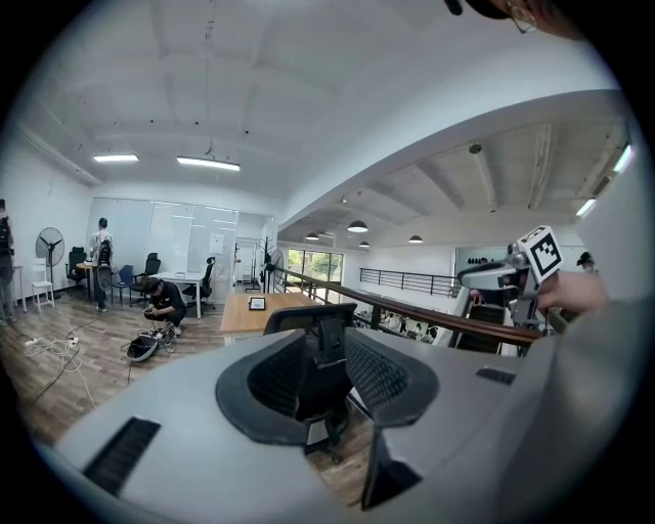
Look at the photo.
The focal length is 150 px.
### Compare the spot at column 319, row 164 with the spot at column 246, row 188: which one is closer to the camera?
The spot at column 319, row 164

### How far do you reckon the spot at column 246, row 188 is from the spot at column 319, row 164?
About 2.36m

### Which sits closer to the camera, the spot at column 234, row 204 or the spot at column 399, row 297, in this frame?
The spot at column 234, row 204

### How far off is the spot at column 373, row 138 from whoever took this picture?
About 1.25m

### Estimate how far from the lens the spot at column 222, row 228 is.
About 3.29m

### Check: the spot at column 202, row 296 nearer than 1m to camera?
No

